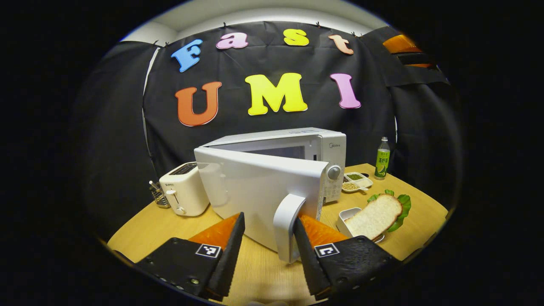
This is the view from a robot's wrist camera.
From the lens, the point at (242,109) is about 70.5 cm away.
The depth of the point at (279,55) is 63.5 cm.
In the real scene, the point at (279,55) and the point at (168,92) are separated by 74.8 cm, point to point.
The point at (208,135) lies at roughly 70.5 cm from the camera.
From the lens, the point at (168,92) is about 59.3 cm away.
Straight-line distance, the point at (242,109) to the point at (270,173): 65.6 cm.
